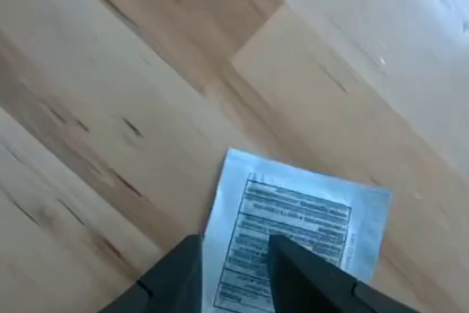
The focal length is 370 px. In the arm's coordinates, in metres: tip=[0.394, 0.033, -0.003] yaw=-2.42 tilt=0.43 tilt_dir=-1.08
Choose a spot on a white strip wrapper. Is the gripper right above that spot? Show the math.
White strip wrapper: at (277, 198)
Going straight down, the gripper lands at: (236, 245)
Offset right in the image ~ 0.014 m
Offset up in the image ~ 0.014 m
Image right, in the arm's axes = (cos(yaw), sin(yaw)) = (cos(-2.42), sin(-2.42)) = (-0.751, -0.661)
Image up, in the arm's axes = (-sin(yaw), cos(yaw)) = (0.661, -0.751)
Move = offset right * image right + offset up * image up = 0.014 * (-0.751, -0.661) + 0.014 * (0.661, -0.751) = (-0.001, -0.020) m
Target = tip + move = (0.394, 0.033) + (-0.001, -0.020) = (0.393, 0.013) m
Length of the move = sqrt((-0.001)**2 + (-0.020)**2) = 0.02002 m
Lined up (within 0.02 m)? 0.02002 >= 0.02, so no
